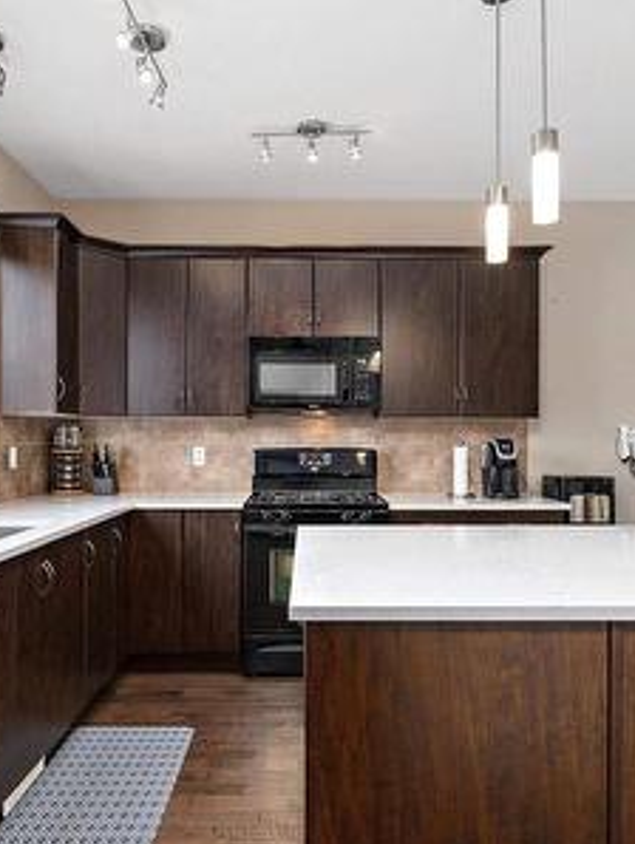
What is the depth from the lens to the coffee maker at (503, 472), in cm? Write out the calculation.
Edges: (500, 437), (501, 499)
Real size across the line of sight ≈ 34.6 cm
Size in pixels = √((501 - 500)² + (499 - 437)²) = 62 px
Focal length ≈ 680 px
Distance from the camera = focal length · real size / size in pixels = 680 · 34.6 / 62 = 379.5 cm
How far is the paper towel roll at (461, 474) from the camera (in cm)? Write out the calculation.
Edges: (461, 444), (461, 499)
Real size across the line of sight ≈ 30.9 cm
Size in pixels = 499 - 444 = 55 px
Distance from the camera = focal length · real size / size in pixels = 680 · 30.9 / 55 = 382.0 cm
